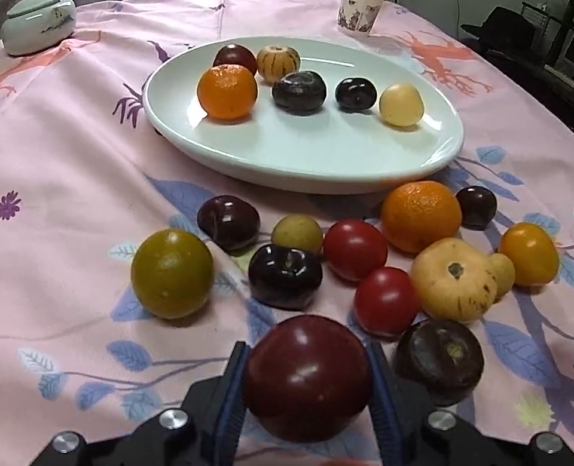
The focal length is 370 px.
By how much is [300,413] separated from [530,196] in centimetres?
27.9

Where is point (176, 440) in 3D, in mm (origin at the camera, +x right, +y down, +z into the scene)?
(-26, 46, 70)

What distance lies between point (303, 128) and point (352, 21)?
0.33m

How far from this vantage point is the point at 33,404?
0.12 m

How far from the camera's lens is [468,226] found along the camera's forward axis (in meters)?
0.23

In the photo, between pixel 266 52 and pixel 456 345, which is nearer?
pixel 456 345

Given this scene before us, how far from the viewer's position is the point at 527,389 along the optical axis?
14.7 cm

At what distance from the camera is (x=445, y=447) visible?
0.214ft

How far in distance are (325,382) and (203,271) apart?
0.267ft

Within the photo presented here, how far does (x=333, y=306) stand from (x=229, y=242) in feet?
0.20

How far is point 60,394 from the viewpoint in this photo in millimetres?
120

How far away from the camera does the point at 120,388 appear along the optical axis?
0.13 m

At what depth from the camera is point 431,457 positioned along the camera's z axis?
0.07m

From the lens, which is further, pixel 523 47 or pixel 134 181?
pixel 523 47

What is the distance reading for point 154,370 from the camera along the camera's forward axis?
0.468ft

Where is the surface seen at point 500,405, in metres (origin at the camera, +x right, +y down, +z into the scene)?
(0.102, 0.082, 0.140)

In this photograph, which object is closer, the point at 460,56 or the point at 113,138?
the point at 113,138

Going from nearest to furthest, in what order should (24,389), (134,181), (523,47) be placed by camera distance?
(24,389)
(134,181)
(523,47)

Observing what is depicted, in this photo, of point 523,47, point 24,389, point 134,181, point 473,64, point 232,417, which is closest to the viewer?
point 232,417

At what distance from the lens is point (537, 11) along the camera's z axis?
1015 millimetres

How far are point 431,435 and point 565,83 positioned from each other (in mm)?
1271

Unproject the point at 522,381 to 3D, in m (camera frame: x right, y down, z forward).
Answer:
(0.122, 0.076, 0.151)

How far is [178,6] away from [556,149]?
2.058 ft
